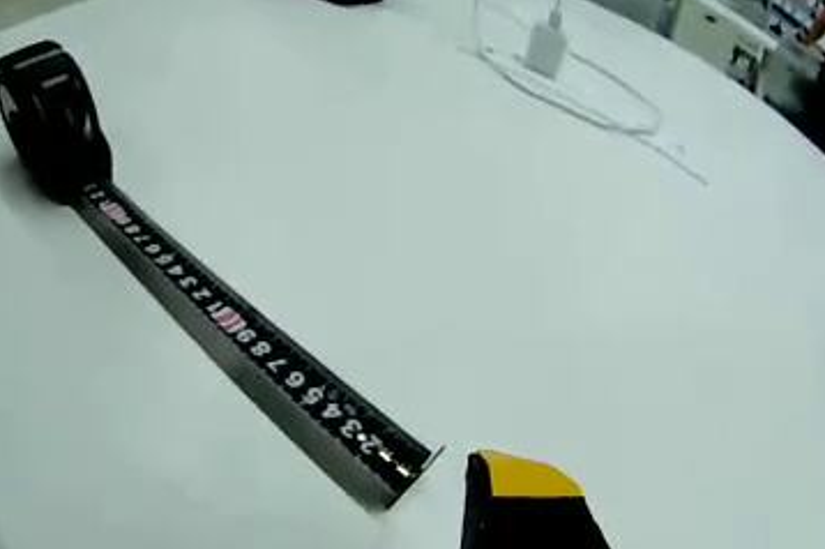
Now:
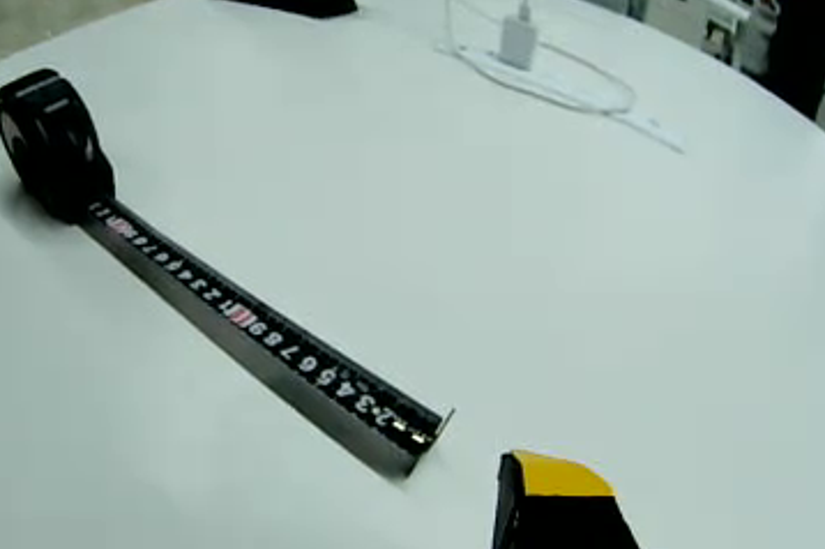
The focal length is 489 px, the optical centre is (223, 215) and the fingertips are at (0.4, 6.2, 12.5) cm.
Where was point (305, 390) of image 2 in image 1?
[289, 409]
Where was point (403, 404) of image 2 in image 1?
[391, 432]
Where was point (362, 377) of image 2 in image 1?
[351, 399]
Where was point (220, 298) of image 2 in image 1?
[209, 299]
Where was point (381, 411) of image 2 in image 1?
[367, 438]
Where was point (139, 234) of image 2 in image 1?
[132, 221]
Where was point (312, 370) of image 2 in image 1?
[298, 386]
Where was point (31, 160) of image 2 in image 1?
[26, 135]
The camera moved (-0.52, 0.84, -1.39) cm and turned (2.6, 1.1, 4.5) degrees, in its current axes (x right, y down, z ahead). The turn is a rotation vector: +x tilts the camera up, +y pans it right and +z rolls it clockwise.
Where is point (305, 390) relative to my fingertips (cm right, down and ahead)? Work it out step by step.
In image 1: (289, 409)
Lens distortion: small
With the camera's turn undone = (289, 409) rotated by (-2.6, -1.1, -4.5) degrees = (297, 429)
Disparity in y = 429 - 390 = 39 px
Pixels from centre = 429 - 215 = 214 px
Depth = (focal length * move down - pixels from centre * move ahead) / disparity = (489 * 0.84 - 214 * (-1.39)) / 39 = (410.76 - (-297.46)) / 39 = 708.22 / 39 = 18.2 cm
Right of the camera ~ 3.2 cm
Down from the camera ~ 6.9 cm
Offset = (right, down, depth) - fingertips = (3.2, 6.9, 18.2) - (0.4, 6.2, 12.5) = (2.8, 0.7, 5.7) cm
Between the fingers? no
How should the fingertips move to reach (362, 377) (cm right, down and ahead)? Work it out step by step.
In image 1: (351, 399)
Lens distortion: large, but it mostly cancels out here
With the camera's turn undone = (351, 399) rotated by (-2.6, -1.1, -4.5) degrees = (358, 413)
Disparity in y = 413 - 377 = 36 px
Pixels from centre = 413 - 215 = 198 px
Depth = (focal length * move down - pixels from centre * move ahead) / disparity = (489 * 0.84 - 198 * (-1.39)) / 36 = (410.76 - (-275.22)) / 36 = 685.98 / 36 = 19.1 cm
Right of the camera ~ 5.8 cm
Down from the camera ~ 6.8 cm
Offset = (right, down, depth) - fingertips = (5.8, 6.8, 19.1) - (0.4, 6.2, 12.5) = (5.4, 0.6, 6.6) cm
Between the fingers? no
